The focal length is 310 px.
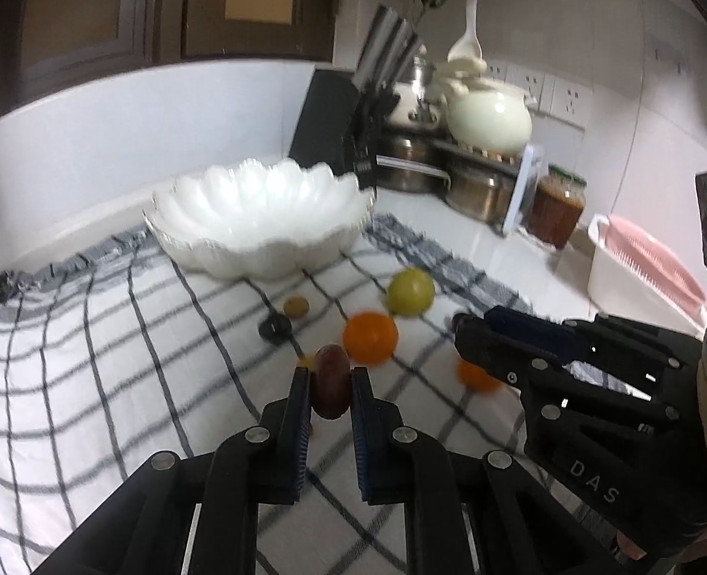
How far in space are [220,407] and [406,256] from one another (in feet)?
0.93

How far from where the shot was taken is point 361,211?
375 millimetres

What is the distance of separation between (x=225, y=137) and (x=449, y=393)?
0.51 meters

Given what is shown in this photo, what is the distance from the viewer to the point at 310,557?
12.6 cm

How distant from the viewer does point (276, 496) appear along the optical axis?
58 millimetres

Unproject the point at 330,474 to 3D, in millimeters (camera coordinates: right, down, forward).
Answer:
(-13, 119, 172)

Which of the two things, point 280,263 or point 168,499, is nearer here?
point 168,499

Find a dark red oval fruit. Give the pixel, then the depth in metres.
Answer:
(330,381), 0.110 metres

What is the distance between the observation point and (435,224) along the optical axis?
498 millimetres

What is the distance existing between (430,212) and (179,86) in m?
0.48

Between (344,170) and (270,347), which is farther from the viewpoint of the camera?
(344,170)

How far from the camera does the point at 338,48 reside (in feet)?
1.85

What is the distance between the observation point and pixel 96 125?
27.6 centimetres

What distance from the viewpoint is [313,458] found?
18.0cm

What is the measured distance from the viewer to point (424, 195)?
60.6 centimetres

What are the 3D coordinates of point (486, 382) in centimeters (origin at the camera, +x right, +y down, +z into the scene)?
(10.7, 7.5, 22.4)

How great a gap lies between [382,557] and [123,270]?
39.9cm

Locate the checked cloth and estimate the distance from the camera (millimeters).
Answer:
(80, 383), 182 millimeters

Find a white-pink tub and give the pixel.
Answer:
[637, 276]

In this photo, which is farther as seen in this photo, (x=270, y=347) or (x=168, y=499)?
(x=270, y=347)
